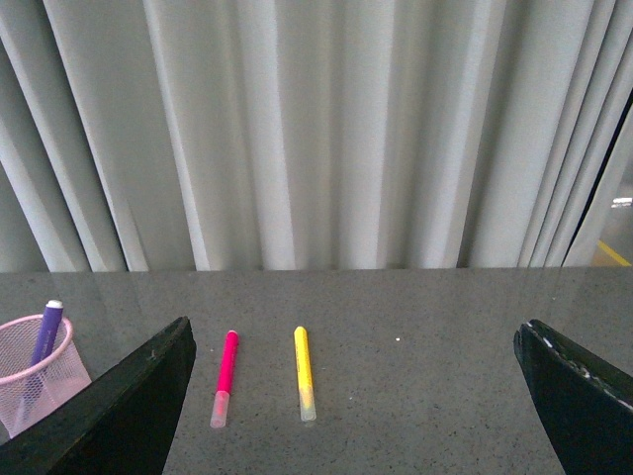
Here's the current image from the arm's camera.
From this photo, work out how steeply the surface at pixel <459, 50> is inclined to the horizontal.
88°
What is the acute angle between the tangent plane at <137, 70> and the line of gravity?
8°
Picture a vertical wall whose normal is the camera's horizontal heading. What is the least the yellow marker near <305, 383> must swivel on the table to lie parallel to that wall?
84°
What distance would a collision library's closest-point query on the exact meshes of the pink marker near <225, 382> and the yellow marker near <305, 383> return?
71 millimeters
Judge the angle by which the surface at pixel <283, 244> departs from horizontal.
84°
